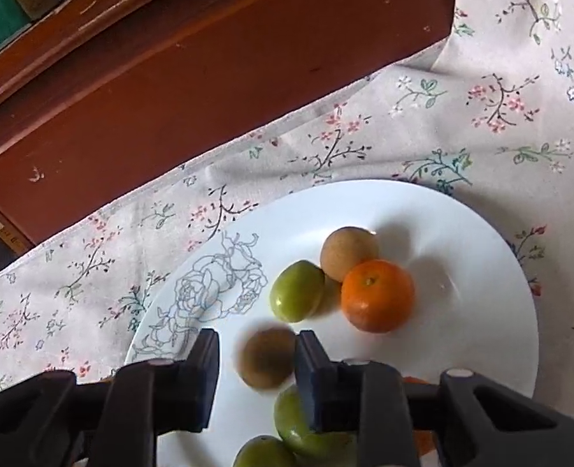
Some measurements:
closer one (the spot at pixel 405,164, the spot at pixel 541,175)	the spot at pixel 541,175
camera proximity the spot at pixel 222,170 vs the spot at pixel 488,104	the spot at pixel 488,104
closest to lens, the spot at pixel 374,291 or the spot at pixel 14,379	the spot at pixel 374,291
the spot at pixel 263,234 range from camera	27.6 centimeters
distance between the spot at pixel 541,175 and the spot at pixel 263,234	16.0 centimeters
